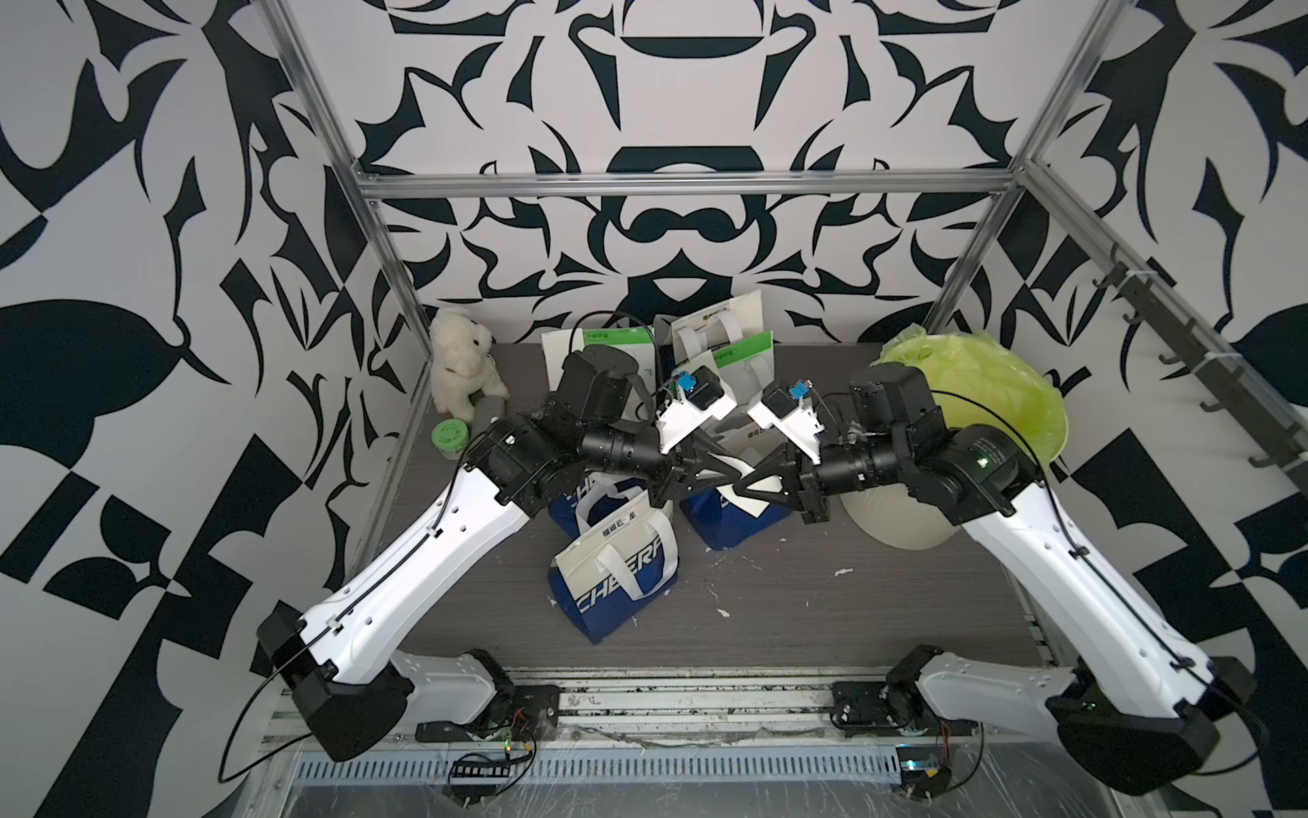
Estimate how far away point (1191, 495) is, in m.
0.664
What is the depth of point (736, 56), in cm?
81.7
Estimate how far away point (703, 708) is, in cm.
76.5
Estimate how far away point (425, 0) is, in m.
0.763
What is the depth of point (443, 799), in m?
0.683
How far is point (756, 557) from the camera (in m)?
0.906
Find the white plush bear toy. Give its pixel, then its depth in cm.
(463, 363), 97.9 cm
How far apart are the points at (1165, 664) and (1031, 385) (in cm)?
48.2
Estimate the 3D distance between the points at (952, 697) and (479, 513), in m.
0.580
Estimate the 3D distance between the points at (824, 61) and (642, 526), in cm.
78.2
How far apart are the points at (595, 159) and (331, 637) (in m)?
0.844
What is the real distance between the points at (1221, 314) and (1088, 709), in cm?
51.5
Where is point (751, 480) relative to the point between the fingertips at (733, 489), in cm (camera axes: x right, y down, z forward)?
1.7, -1.4, -2.0
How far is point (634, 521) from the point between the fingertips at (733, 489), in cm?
16.5
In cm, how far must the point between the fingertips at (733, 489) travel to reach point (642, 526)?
17.2
